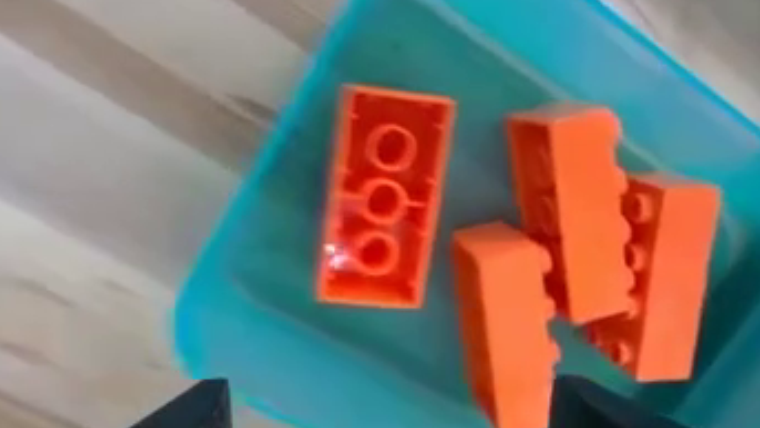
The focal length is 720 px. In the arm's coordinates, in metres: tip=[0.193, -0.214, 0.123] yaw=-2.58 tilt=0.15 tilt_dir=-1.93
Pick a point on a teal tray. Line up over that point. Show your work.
Teal tray: pixel (275, 282)
Spot straight below the gripper: (321, 242)
Gap right in the picture ~ -0.013 m
Gap up in the picture ~ -0.019 m
Picture right, in the arm's axes = (cos(yaw), sin(yaw)) = (cos(-2.58), sin(-2.58)) = (-0.846, -0.533)
Picture up, in the arm's axes = (-sin(yaw), cos(yaw)) = (0.533, -0.846)
Move = gap right * picture right + gap up * picture up = -0.013 * (-0.846, -0.533) + (-0.019) * (0.533, -0.846) = (0.001, 0.023) m
Goal = tip + move = (0.193, -0.214) + (0.001, 0.023) = (0.194, -0.191) m
Distance to move = sqrt(0.001**2 + 0.023**2) = 0.023 m
Lined up before moving (within 0.02 m)? 0.023 >= 0.02, so no
